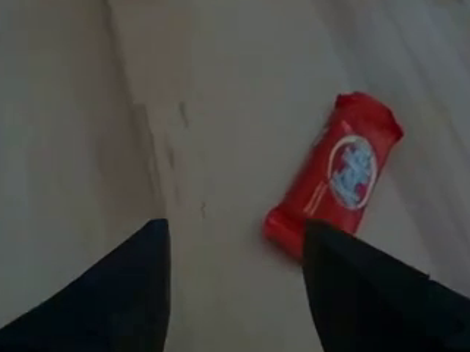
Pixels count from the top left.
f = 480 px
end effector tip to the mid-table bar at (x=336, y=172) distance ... 10.0 centimeters
